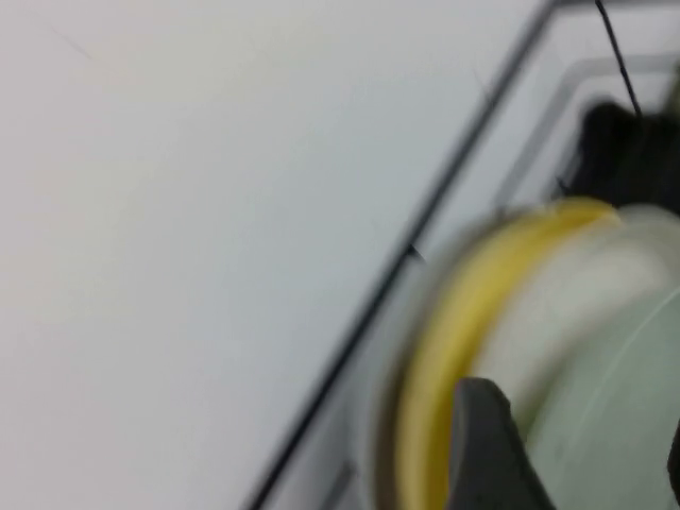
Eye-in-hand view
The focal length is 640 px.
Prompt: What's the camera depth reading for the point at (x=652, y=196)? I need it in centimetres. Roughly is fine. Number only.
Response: 48

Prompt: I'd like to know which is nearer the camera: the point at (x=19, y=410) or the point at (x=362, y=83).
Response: point at (x=19, y=410)

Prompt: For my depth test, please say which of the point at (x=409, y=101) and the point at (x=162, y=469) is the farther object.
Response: point at (x=409, y=101)

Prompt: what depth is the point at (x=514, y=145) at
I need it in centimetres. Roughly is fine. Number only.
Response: 44

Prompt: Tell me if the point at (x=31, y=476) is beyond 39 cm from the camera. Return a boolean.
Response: false

